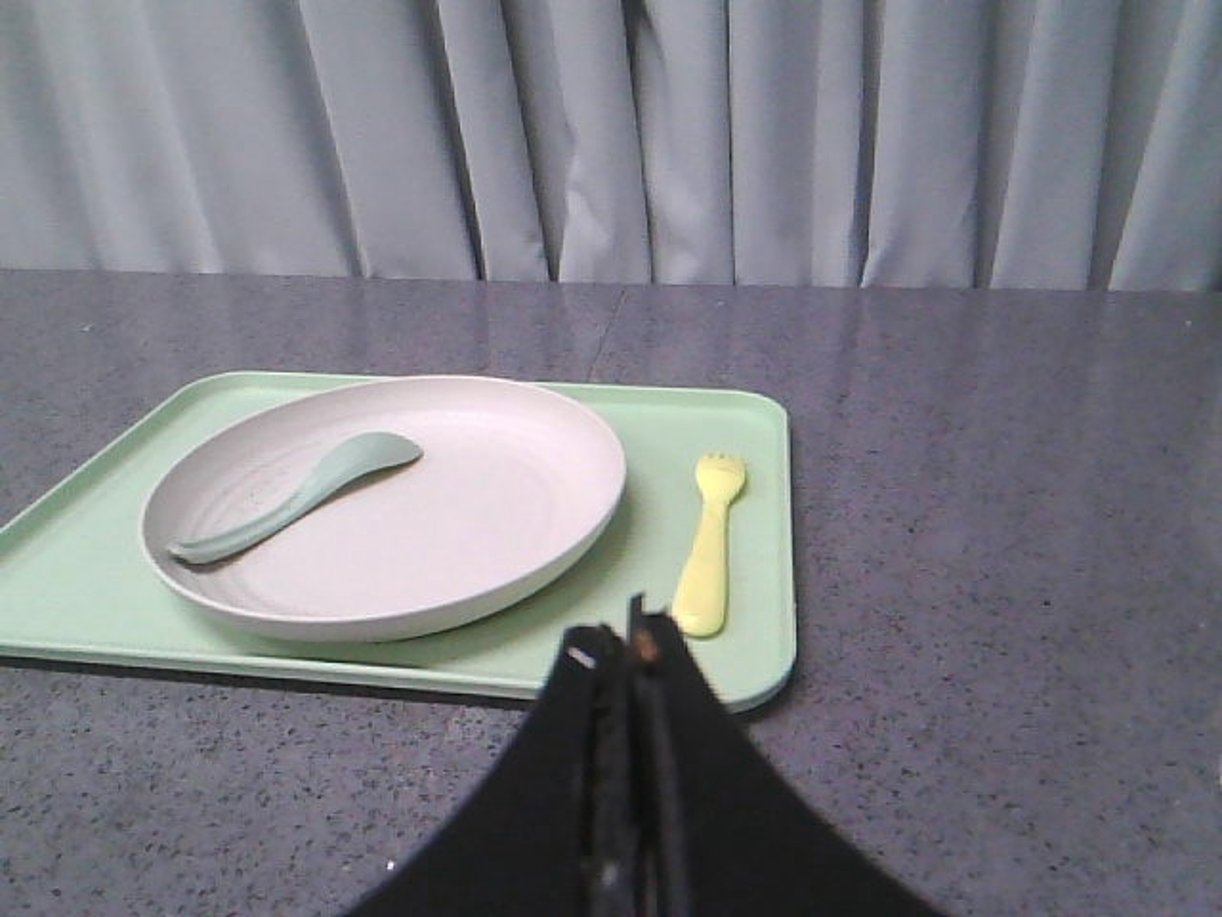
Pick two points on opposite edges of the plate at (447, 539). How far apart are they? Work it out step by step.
Actual size ~ 21.4 cm
Edge pixels: (143, 551), (625, 470)
Size in the image = sqrt((625 - 143)**2 + (551 - 470)**2) = 489 px
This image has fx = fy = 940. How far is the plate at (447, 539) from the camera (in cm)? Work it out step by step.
Depth = focal length * actual size / size in the image = 940 * 21.4 / 489 = 41.1 cm
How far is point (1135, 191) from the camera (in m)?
0.705
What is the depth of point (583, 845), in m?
0.069
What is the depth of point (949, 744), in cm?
33.5
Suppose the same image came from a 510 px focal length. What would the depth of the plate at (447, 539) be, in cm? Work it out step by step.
Depth = focal length * actual size / size in the image = 510 * 21.4 / 489 = 22.3 cm
